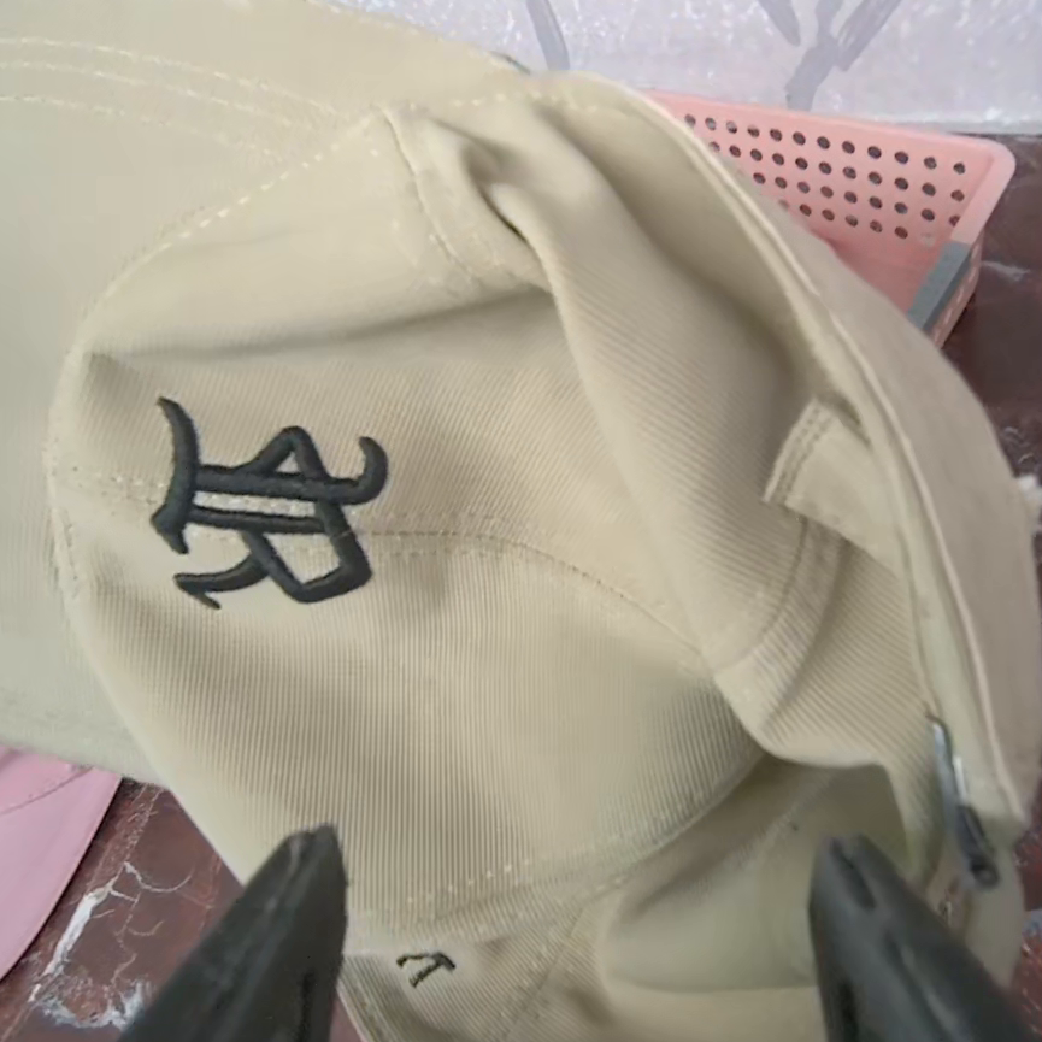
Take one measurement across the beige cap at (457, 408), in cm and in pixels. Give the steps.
Real size ≈ 14.1 cm
Endpoints: (177, 794), (669, 119)
Size in the image = √((669 - 177)² + (794 - 119)²) = 835 px
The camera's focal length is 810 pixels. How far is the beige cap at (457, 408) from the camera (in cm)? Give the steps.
Depth = focal length · real size / size in the image = 810 · 14.1 / 835 = 13.7 cm
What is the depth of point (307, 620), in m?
0.153
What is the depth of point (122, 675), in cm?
15.4
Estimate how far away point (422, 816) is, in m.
0.148
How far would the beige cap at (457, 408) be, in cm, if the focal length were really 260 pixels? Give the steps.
Depth = focal length · real size / size in the image = 260 · 14.1 / 835 = 4.4 cm
